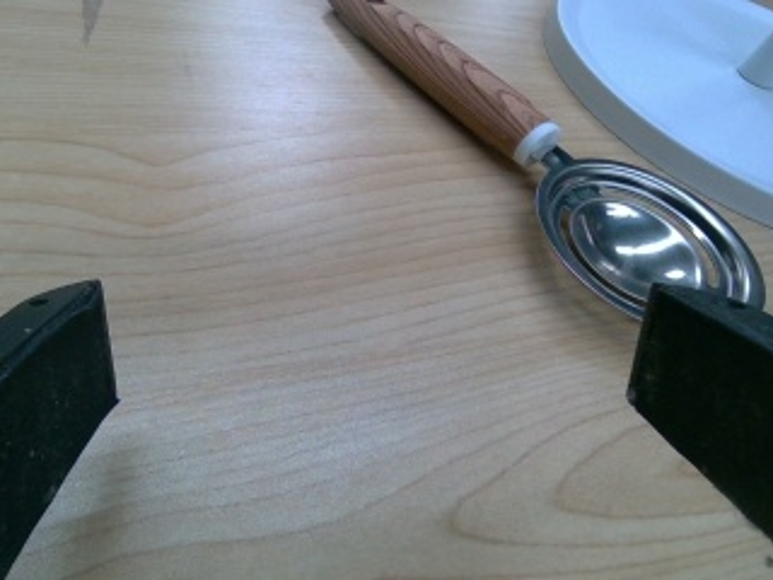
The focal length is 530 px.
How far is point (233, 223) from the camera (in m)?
0.153
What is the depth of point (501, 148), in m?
0.187
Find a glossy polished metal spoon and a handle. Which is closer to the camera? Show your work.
Glossy polished metal spoon: pixel (634, 233), depth ~ 16.8 cm
Handle: pixel (467, 90), depth ~ 19.0 cm
Compare the depths: 16.8 < 19.0
Answer: glossy polished metal spoon
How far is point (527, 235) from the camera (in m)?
0.174
